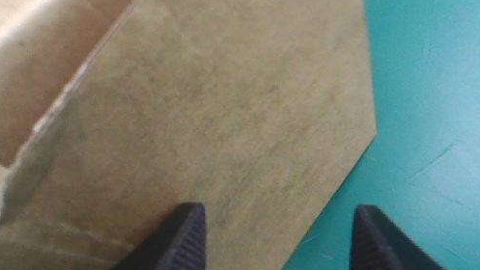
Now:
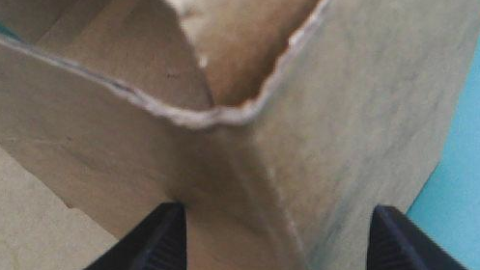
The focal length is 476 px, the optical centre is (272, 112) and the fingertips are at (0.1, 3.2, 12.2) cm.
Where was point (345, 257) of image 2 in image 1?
[247, 240]
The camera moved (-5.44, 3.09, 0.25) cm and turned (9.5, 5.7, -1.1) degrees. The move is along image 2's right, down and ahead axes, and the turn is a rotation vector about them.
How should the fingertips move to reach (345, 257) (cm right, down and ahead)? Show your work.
Same point in image 1: (247, 240)
Lens distortion: small
With the camera's turn undone = (247, 240) rotated by (-9.5, -5.7, 1.1) degrees = (192, 330)
Disparity in x = 192 − 345 = -153 px
Pixels from centre = 192 − 272 = -80 px
Depth = (focal length × move right − pixels from centre × move ahead) ÷ disparity = (476 × (-5.44) − (-80) × 0.25) ÷ (-153) = (-2589.44 − (-20)) ÷ (-153) = -2569.44 ÷ (-153) = 16.8 cm
Right of the camera = (x − centre x) × depth ÷ focal length = (345 − 272) × 16.8 ÷ 476 = 2.6 cm
Down from the camera = (y − centre y) × depth ÷ focal length = (257 − 112) × 16.8 ÷ 476 = 5.1 cm
From the fingertips = (right, down, depth) − fingertips = (2.6, 5.1, 16.8) − (0.1, 3.2, 12.2) = (2.5, 1.9, 4.6) cm
Is that point where the fingertips would close? no
